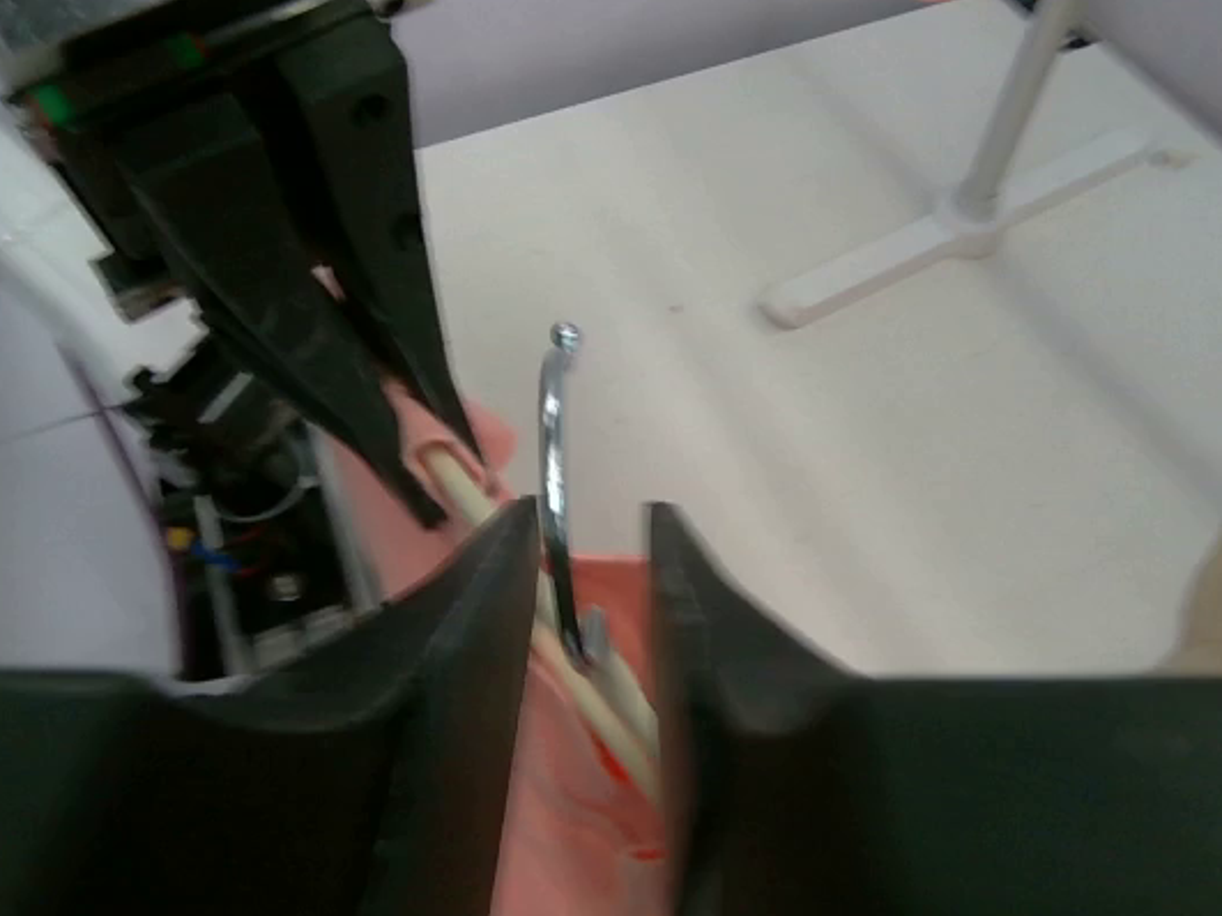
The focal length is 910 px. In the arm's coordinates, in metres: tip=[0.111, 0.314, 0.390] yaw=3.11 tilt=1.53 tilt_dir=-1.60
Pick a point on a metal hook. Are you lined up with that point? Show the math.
Metal hook: pixel (585, 650)
Spot straight below the gripper: (605, 643)
Error right in the picture ≈ -0.005 m
Error up in the picture ≈ -0.001 m
Picture right, in the arm's axes = (cos(yaw), sin(yaw)) = (cos(3.11), sin(3.11)) = (-1.000, 0.032)
Picture up, in the arm's axes = (-sin(yaw), cos(yaw)) = (-0.032, -1.000)
Move = error right · picture right + error up · picture up = -0.005 · (-1.000, 0.032) + (-0.001) · (-0.032, -1.000) = (0.005, 0.001) m
Goal = tip + move = (0.111, 0.314) + (0.005, 0.001) = (0.116, 0.315) m
Distance to move = √(0.005² + 0.001²) = 0.005 m
Lined up (within 0.02 m)? 0.005 < 0.02, so yes
